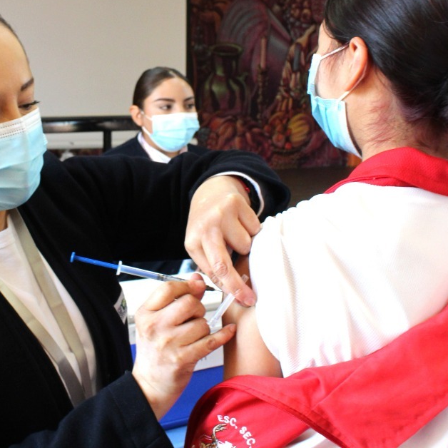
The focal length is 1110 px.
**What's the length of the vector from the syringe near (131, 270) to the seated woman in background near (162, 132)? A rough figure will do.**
approx 1.88m

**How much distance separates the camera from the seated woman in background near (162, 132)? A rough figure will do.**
About 2.83m.

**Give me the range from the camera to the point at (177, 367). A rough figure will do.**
About 0.92m from the camera.

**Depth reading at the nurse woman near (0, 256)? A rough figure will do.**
Somewhere near 1.11m.

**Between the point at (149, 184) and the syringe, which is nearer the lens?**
That would be the syringe.

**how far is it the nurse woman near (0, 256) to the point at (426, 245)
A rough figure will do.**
Around 0.44m.

